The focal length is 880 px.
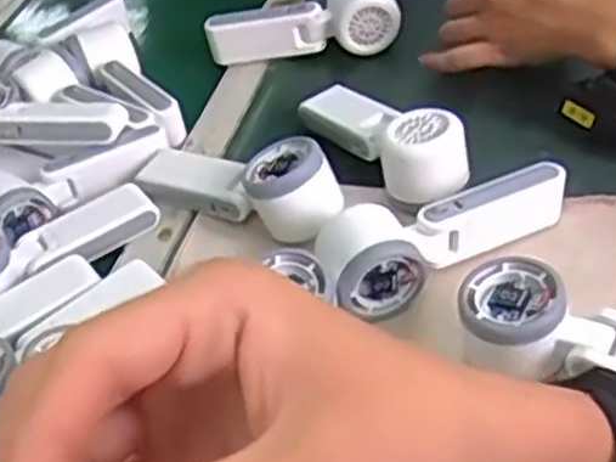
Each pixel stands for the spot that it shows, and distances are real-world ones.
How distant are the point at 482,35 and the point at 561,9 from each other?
0.07 m

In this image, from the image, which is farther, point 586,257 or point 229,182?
point 229,182

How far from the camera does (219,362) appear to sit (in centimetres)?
20.9

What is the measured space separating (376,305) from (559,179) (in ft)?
0.48

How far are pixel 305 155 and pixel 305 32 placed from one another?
0.674 feet

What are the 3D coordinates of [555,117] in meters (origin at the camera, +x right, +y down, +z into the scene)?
(0.182, -0.083, 0.664)

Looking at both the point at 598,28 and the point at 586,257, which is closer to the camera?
the point at 586,257

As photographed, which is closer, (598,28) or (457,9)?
(598,28)

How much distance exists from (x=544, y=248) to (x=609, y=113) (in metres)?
0.12

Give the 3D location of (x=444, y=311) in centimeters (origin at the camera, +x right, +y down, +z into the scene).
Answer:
(8.8, 5.2, 56.9)

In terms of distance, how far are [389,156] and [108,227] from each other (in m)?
0.21

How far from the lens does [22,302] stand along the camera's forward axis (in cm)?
58.9

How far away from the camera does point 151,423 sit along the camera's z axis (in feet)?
0.74

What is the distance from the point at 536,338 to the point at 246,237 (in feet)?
0.79

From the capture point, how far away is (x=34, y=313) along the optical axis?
1.924 feet

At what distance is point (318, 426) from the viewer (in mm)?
195

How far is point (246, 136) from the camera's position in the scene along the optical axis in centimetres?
70.9

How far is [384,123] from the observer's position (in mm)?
647

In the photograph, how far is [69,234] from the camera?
63.3 cm

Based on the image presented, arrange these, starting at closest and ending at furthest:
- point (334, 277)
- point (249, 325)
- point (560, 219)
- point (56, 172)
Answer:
point (249, 325)
point (334, 277)
point (560, 219)
point (56, 172)

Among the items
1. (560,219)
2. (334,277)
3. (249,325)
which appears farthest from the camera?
(560,219)

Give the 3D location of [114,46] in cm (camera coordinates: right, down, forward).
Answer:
(-17.2, -16.3, 78.5)

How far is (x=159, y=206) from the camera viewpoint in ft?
2.17
